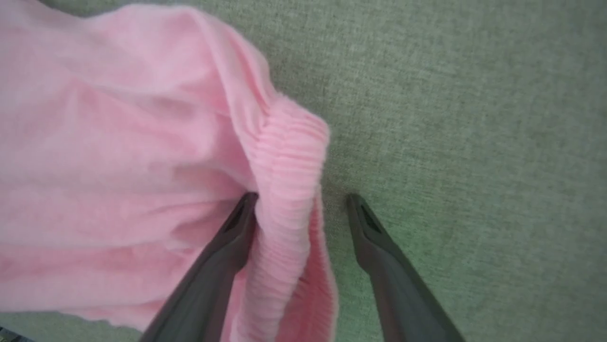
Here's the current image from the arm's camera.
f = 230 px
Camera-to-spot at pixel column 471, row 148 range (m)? 0.093
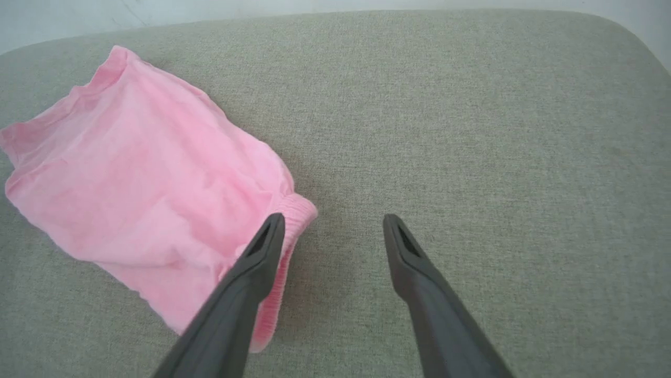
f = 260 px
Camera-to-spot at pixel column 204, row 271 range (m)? 0.165
